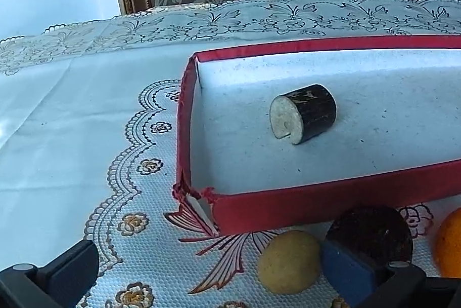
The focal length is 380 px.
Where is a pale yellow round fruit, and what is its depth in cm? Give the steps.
Pixel: (288, 262)
Edges: (289, 230), (289, 295)
Apparent span = 295 - 230 = 65 px
True span ≈ 2.9 cm
Depth = focal length × true span / apparent span = 380 × 2.9 / 65 = 17.0 cm
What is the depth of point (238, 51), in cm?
32.7
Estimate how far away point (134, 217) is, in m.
0.213
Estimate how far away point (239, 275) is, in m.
0.174
